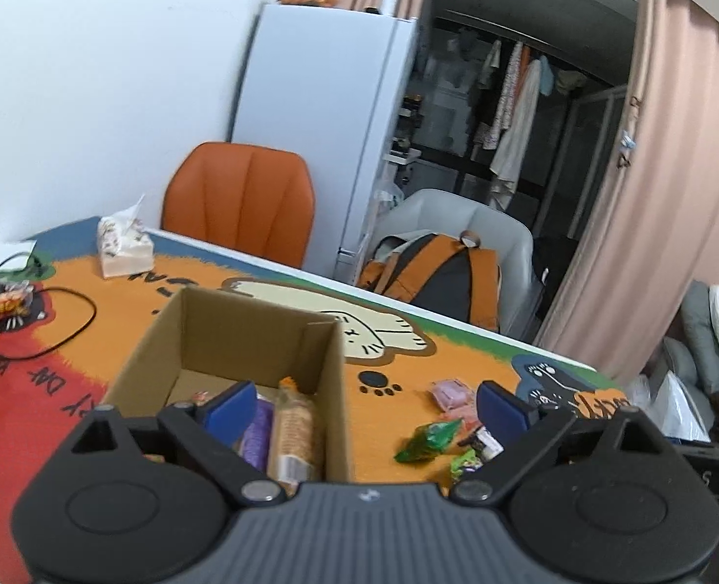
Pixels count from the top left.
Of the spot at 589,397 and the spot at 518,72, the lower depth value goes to the spot at 589,397.
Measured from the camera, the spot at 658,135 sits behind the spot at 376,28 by 23.0 cm.
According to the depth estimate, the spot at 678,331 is 155.5 cm from the camera.
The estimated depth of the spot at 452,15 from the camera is 227.1 cm.
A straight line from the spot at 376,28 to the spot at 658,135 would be 139.4 cm long.
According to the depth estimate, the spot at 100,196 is 71.4 cm from the camera.
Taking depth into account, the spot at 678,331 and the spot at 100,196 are 272.6 cm apart.
